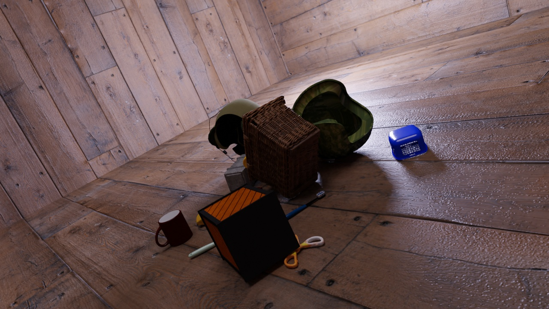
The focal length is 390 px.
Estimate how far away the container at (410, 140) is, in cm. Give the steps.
Edges: (391, 148), (423, 137)
True size parallel to the image plane ≈ 9.8 cm
Size in the image = √((423 - 391)² + (148 - 137)²) = 34 px
Distance = focal length × true size / size in the image = 390 × 9.8 / 34 = 112.4 cm
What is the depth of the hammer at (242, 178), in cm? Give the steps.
Edges: (226, 180), (320, 174)
True size parallel to the image plane ≈ 32.8 cm
Size in the image = √((320 - 226)² + (180 - 174)²) = 94 px
Distance = focal length × true size / size in the image = 390 × 32.8 / 94 = 136.1 cm
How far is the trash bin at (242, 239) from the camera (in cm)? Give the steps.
Edges: (229, 193), (270, 269)
True size parallel to the image plane ≈ 19.8 cm
Size in the image = √((270 - 229)² + (269 - 193)²) = 86 px
Distance = focal length × true size / size in the image = 390 × 19.8 / 86 = 89.8 cm
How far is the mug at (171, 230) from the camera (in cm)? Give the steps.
Edges: (155, 234), (192, 234)
True size parallel to the image plane ≈ 11.2 cm
Size in the image = 192 - 155 = 37 px
Distance = focal length × true size / size in the image = 390 × 11.2 / 37 = 118.1 cm
